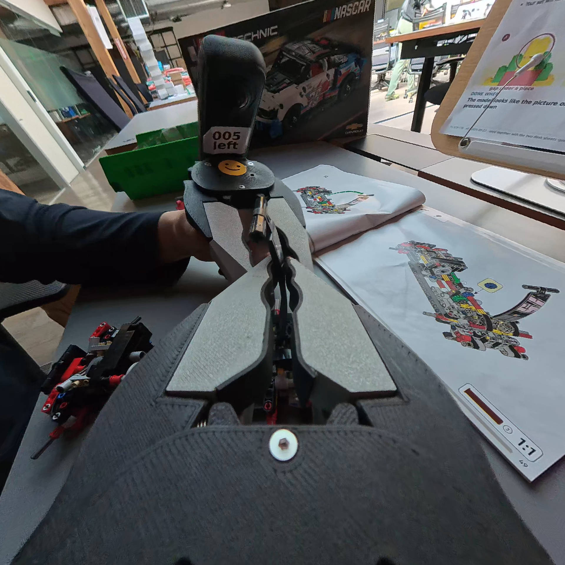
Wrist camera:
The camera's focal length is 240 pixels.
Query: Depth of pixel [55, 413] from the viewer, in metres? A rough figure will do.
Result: Looks like 0.19 metres.
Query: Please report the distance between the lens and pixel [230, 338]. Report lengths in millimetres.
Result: It's about 80 millimetres away.
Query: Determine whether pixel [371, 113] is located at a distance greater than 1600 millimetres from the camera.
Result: yes
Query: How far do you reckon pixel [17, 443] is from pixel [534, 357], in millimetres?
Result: Around 449 millimetres, point to point.
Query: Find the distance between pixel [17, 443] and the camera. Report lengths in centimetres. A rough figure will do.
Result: The depth is 22 centimetres.
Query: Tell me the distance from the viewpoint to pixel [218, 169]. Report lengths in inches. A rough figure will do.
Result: That's 8 inches.
